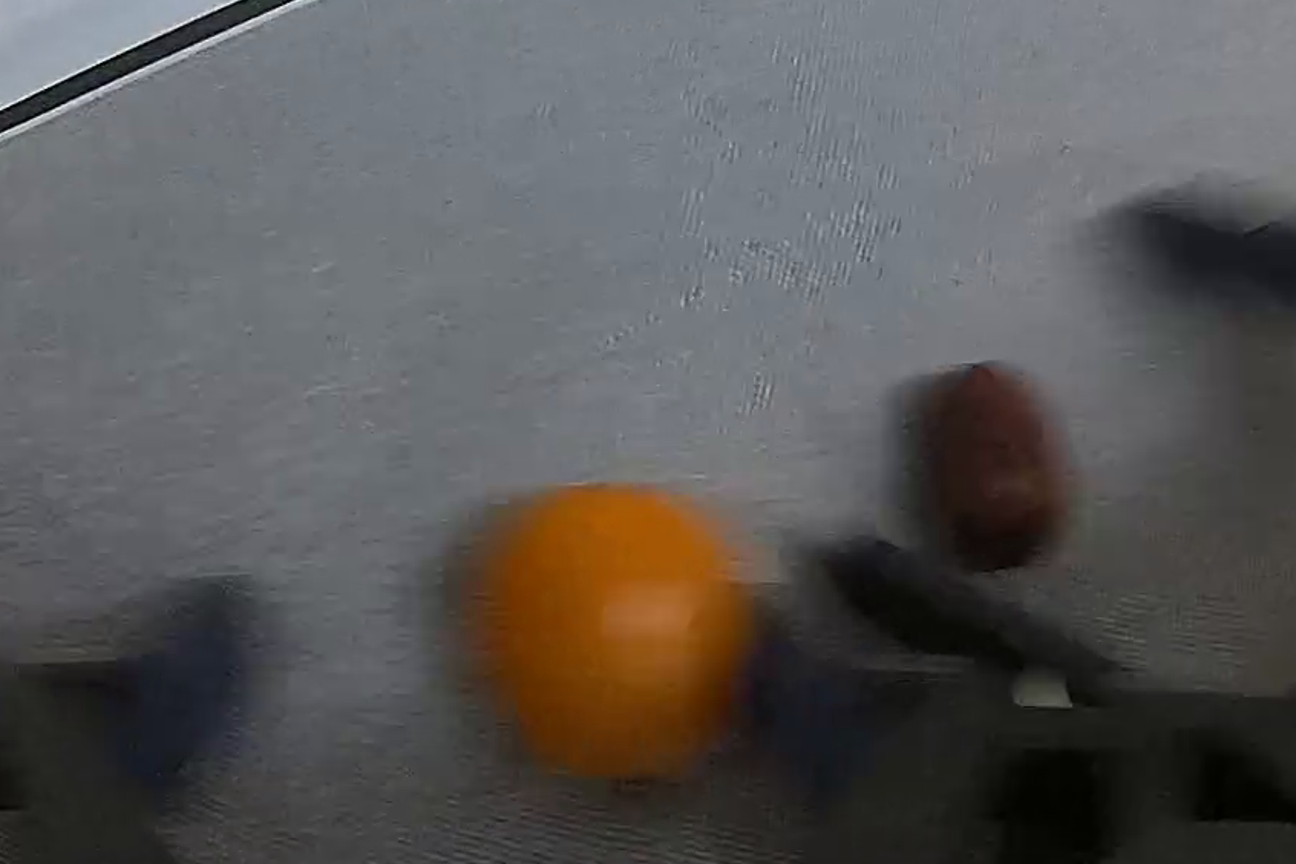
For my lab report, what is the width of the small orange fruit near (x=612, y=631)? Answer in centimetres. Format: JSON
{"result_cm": 3.8}

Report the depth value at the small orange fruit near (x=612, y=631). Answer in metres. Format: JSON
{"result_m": 0.135}

